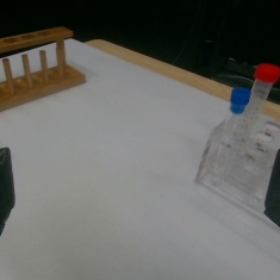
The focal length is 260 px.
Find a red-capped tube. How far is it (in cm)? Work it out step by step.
Location: (268, 73)
Edges: (244, 116), (271, 64)
Size in the image = √((271 − 244)² + (116 − 64)²) = 59 px
True size ≈ 5.6 cm
Depth = focal length × true size ÷ size in the image = 260 × 5.6 ÷ 59 = 24.7 cm
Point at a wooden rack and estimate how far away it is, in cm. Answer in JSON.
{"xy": [9, 82], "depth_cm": 40.1}
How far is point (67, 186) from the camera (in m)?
0.292
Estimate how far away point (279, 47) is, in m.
1.858
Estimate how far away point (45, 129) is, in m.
0.373
